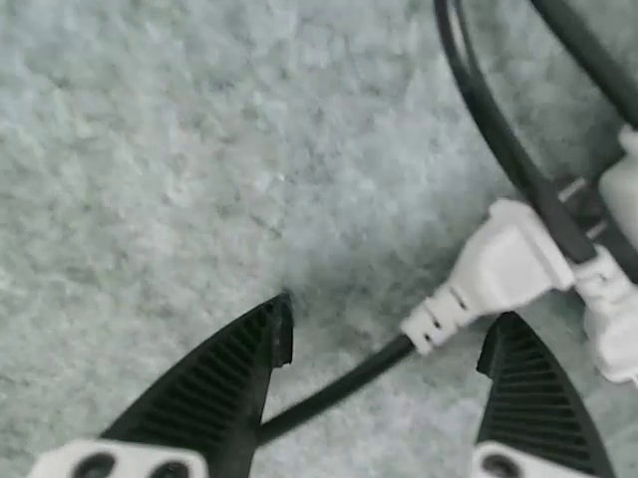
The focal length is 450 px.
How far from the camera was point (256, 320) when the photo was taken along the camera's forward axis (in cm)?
11.6

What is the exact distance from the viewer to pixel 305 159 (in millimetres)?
124

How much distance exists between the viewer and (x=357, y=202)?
128 mm

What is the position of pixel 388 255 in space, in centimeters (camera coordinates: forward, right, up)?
(13.4, 2.2, -0.6)

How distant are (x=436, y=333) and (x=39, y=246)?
0.379ft

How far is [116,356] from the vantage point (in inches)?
5.71

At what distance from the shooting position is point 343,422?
0.162 meters

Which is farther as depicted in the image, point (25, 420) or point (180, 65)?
point (25, 420)

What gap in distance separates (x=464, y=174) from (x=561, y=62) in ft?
0.117

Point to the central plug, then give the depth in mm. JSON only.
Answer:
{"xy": [493, 264], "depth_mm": 113}

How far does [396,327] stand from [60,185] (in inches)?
4.23

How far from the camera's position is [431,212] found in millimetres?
130

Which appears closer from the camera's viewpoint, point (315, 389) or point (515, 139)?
point (515, 139)

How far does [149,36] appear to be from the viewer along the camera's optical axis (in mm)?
113

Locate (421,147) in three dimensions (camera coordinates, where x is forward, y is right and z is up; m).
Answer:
(0.122, 0.029, 0.023)

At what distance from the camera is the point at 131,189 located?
0.126 meters

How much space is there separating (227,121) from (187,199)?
25mm

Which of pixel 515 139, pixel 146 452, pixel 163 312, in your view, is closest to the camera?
pixel 146 452
